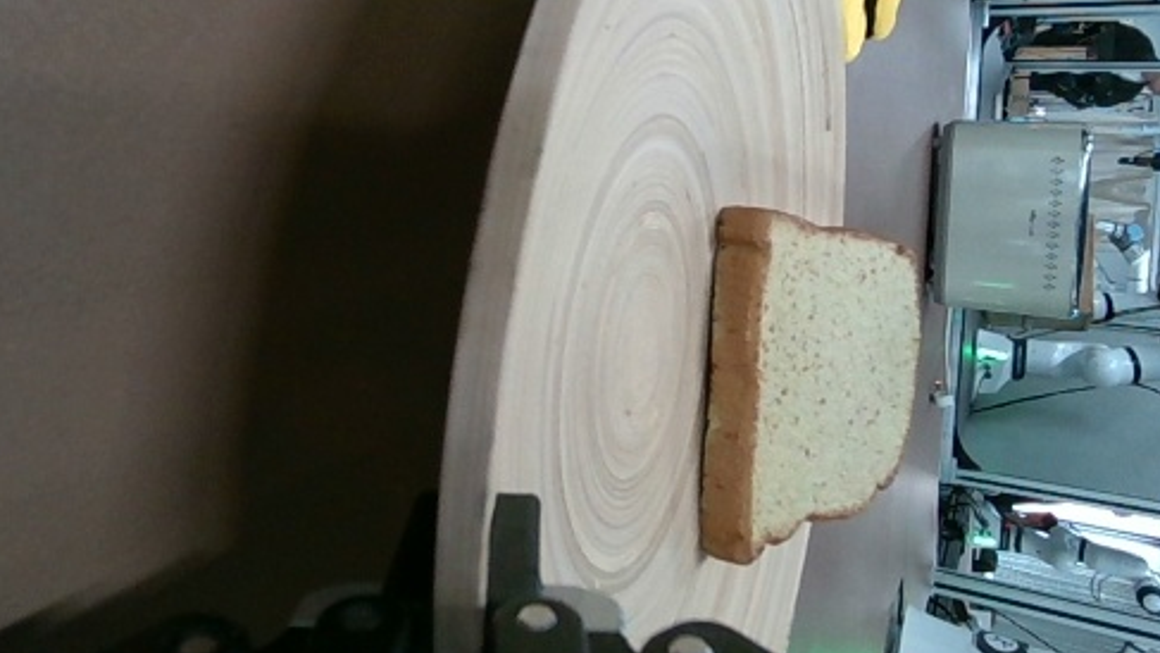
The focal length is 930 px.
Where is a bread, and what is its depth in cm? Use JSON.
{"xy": [818, 306], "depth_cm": 32.5}
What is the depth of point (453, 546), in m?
0.123
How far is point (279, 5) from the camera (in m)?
0.149
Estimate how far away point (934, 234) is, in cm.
119.6
